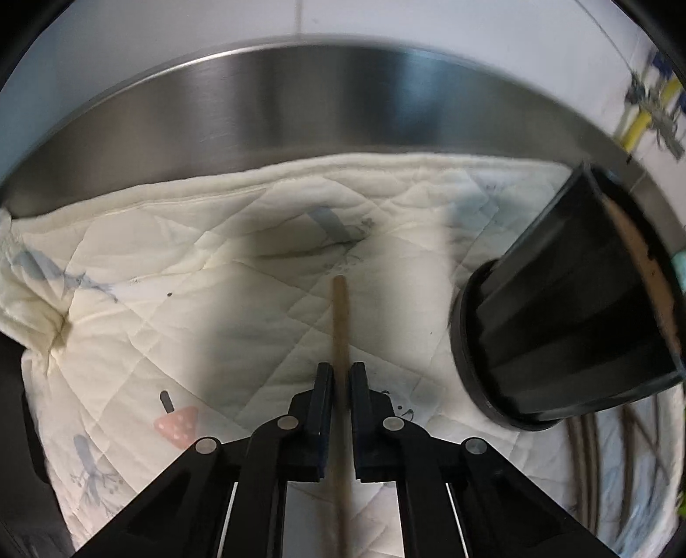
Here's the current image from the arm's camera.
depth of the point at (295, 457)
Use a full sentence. The distance between the lens and the point at (295, 457) is 6.2 centimetres.
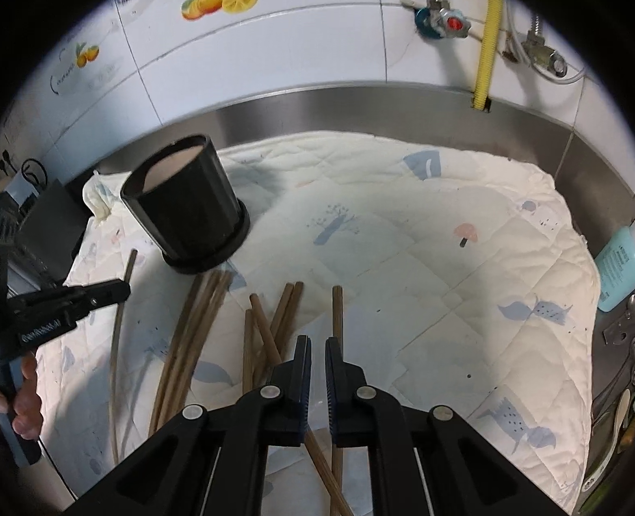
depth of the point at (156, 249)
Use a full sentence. The distance between the lens and the point at (156, 249) is 28.0 centimetres.
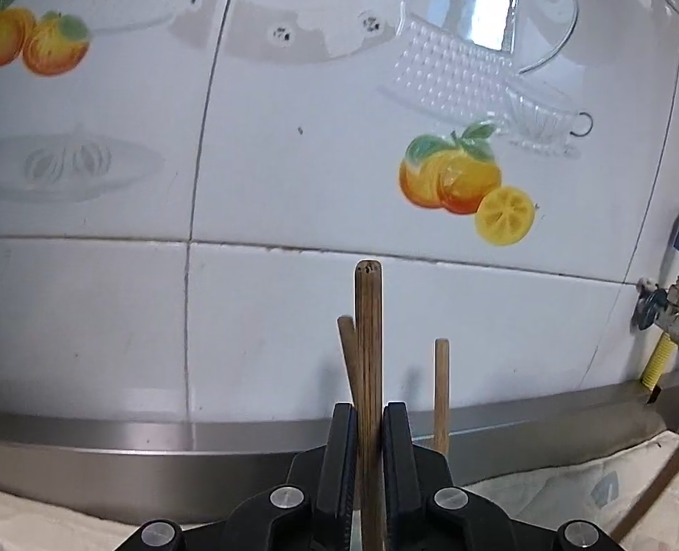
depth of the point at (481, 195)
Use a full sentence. The distance between the lens and the point at (481, 195) is 23.2 centimetres.
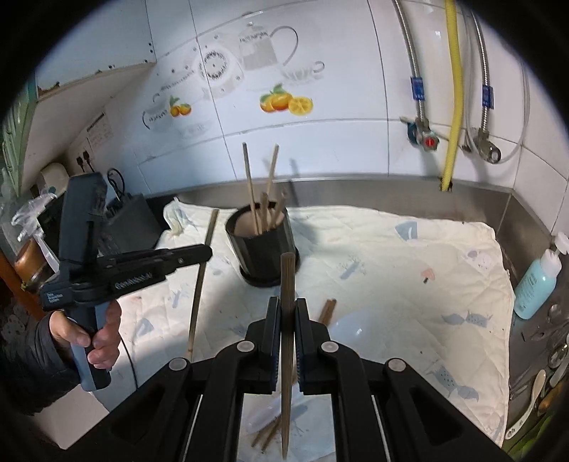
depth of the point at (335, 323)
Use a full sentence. The distance between the lens and the point at (335, 323) is 29.5 centimetres.
